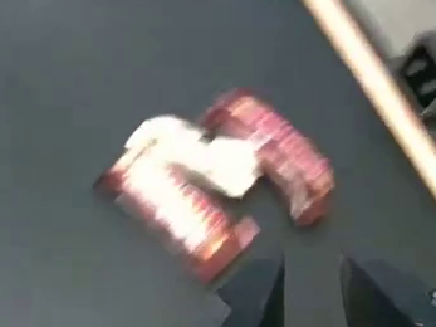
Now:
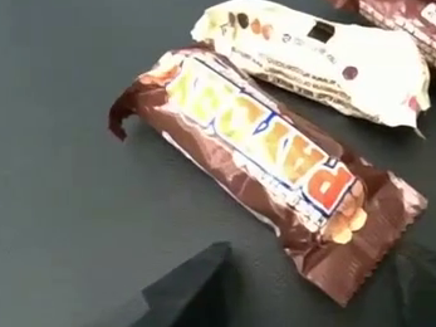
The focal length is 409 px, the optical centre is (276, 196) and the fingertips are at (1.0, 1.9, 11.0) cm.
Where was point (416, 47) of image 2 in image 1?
[249, 153]
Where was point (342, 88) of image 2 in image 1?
[212, 174]
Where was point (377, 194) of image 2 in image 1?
[236, 224]
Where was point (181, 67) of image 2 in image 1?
[133, 165]
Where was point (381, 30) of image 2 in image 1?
[236, 140]
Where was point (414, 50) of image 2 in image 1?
[248, 155]
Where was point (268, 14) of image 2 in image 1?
[176, 132]
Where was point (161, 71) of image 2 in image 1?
[122, 166]
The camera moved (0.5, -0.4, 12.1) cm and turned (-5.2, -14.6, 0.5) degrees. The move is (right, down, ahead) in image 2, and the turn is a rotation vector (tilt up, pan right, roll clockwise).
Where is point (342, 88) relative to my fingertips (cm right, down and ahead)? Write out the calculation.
In image 1: (212, 174)
Lens distortion: small
With the camera's turn undone = (212, 174) rotated by (5.2, 14.6, -0.5) degrees = (316, 137)
Parallax in y = 137 - 88 = 49 px
Pixels from centre = 137 - 196 = -59 px
Depth = (focal length × move down - pixels from centre × move ahead) / parallax = (409 × (-0.4) - (-59) × 12.1) / 49 = (-163.6 - (-713.9)) / 49 = 550.3 / 49 = 11.2 cm
Right of the camera = (x - centre x) × depth / focal length = (342 - 276) × 11.2 / 409 = 1.8 cm
Down from the camera = (y - centre y) × depth / focal length = (88 - 196) × 11.2 / 409 = -3.0 cm
From the fingertips = (right, down, depth) - fingertips = (1.8, -3.0, 11.2) - (1.0, 1.9, 11.0) = (0.8, -4.9, 0.2) cm
Would the fingertips close on that exact spot? no
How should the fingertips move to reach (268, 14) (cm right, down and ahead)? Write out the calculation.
In image 1: (176, 132)
Lens distortion: small
With the camera's turn undone = (176, 132) rotated by (5.2, 14.6, -0.5) degrees = (281, 96)
Parallax in y = 96 - 14 = 82 px
Pixels from centre = 96 - 196 = -100 px
Depth = (focal length × move down - pixels from centre × move ahead) / parallax = (409 × (-0.4) - (-100) × 12.1) / 82 = (-163.6 - (-1210)) / 82 = 1046.4 / 82 = 12.8 cm
Right of the camera = (x - centre x) × depth / focal length = (268 - 276) × 12.8 / 409 = -0.3 cm
Down from the camera = (y - centre y) × depth / focal length = (14 - 196) × 12.8 / 409 = -5.7 cm
From the fingertips = (right, down, depth) - fingertips = (-0.3, -5.7, 12.8) - (1.0, 1.9, 11.0) = (-1.3, -7.6, 1.8) cm
Would the fingertips close on that exact spot? no
